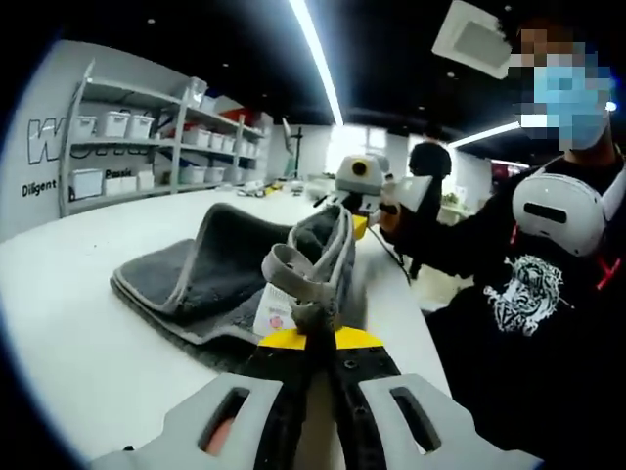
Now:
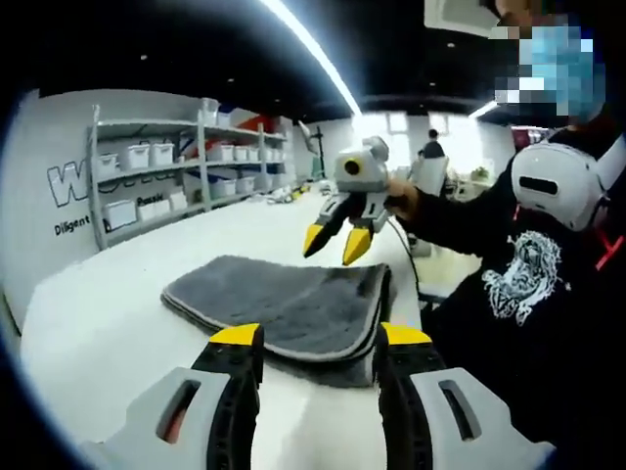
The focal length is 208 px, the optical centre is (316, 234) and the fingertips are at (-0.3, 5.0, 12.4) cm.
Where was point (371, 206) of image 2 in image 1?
[367, 204]
